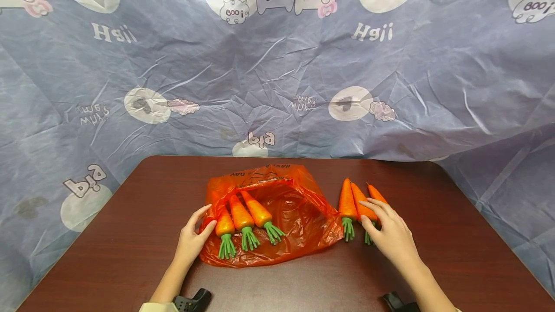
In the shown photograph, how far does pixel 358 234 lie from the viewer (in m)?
0.481

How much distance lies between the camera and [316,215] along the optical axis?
52.3 centimetres

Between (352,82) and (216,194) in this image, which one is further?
(352,82)

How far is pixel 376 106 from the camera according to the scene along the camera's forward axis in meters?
0.616

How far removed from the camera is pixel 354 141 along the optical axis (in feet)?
2.331

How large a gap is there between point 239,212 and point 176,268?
170 mm

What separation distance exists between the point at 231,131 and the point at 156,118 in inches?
9.46

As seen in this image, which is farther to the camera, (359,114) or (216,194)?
(359,114)

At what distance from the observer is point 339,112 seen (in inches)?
26.29

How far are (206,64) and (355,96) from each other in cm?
43.1

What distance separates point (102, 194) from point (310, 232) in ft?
1.970

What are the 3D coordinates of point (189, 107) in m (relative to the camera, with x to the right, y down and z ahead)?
(-0.257, -0.171, 0.643)

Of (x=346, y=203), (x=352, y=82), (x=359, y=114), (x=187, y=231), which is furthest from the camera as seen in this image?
(x=359, y=114)

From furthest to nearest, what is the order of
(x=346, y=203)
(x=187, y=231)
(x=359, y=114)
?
(x=359, y=114) > (x=346, y=203) > (x=187, y=231)

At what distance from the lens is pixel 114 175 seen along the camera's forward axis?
2.103 ft

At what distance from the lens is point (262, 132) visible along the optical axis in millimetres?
713

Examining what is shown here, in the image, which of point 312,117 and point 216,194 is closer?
point 216,194

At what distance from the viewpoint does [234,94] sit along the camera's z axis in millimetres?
606

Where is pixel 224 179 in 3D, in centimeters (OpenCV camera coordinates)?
(-12.9, 7.0, 56.2)

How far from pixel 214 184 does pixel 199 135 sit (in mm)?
257

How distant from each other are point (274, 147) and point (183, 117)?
1.092 feet

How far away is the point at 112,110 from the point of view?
607mm

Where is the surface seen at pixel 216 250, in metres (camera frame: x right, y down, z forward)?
(-0.124, 0.232, 0.455)
